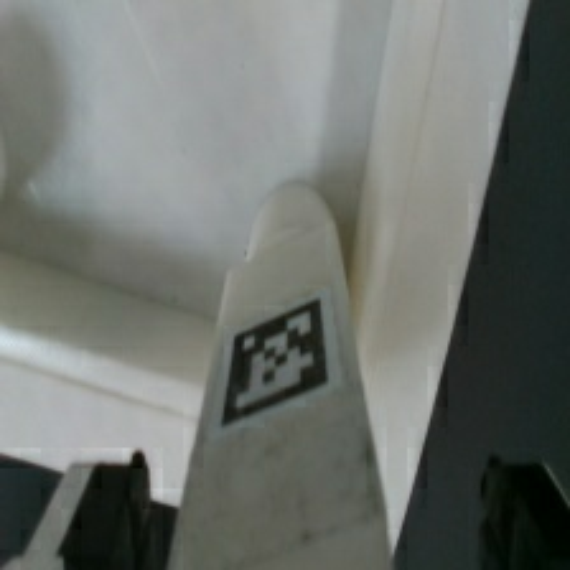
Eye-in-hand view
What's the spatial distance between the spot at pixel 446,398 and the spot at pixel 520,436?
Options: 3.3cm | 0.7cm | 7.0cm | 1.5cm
3.3cm
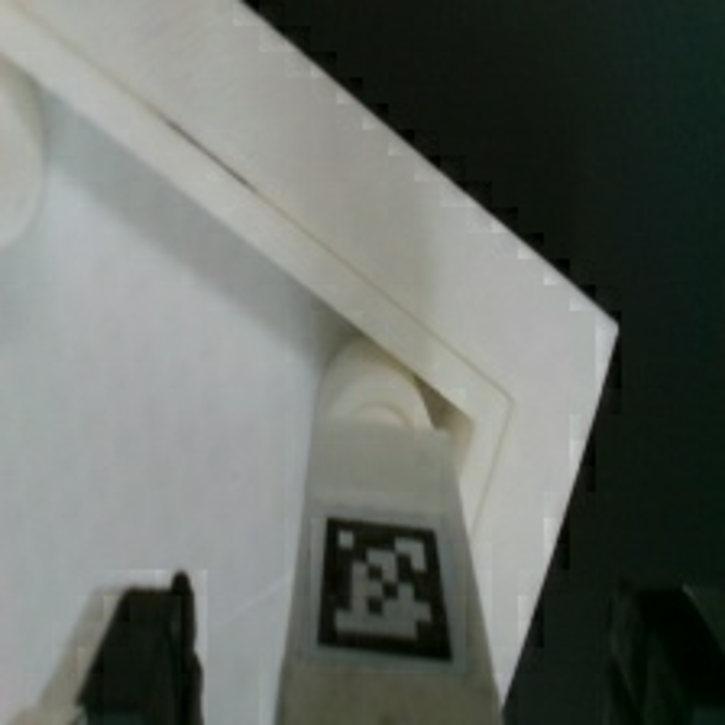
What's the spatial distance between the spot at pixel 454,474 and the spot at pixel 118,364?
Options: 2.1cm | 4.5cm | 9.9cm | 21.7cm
9.9cm
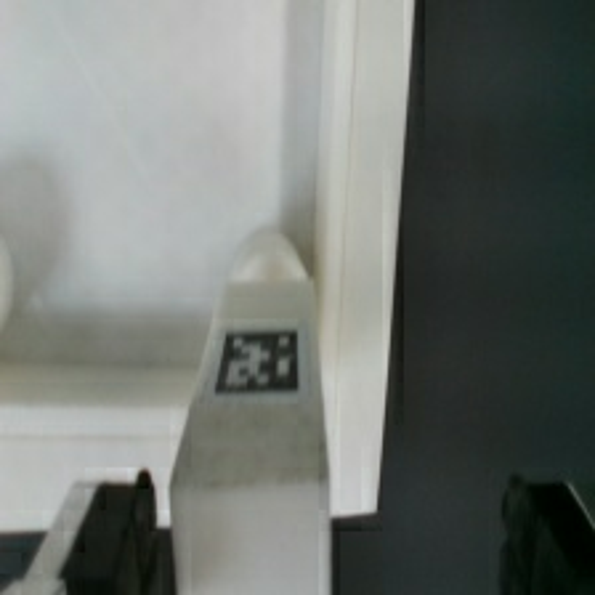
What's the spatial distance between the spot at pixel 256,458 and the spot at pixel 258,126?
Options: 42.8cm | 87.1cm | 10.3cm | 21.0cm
10.3cm
